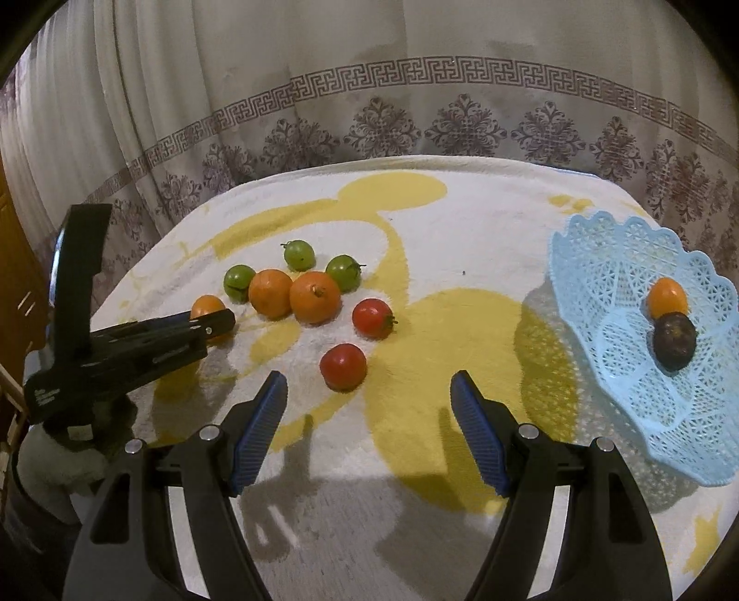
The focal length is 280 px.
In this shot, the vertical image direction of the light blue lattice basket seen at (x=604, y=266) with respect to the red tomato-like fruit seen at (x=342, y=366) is up.
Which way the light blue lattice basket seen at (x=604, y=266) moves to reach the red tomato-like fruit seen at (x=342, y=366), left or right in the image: left.
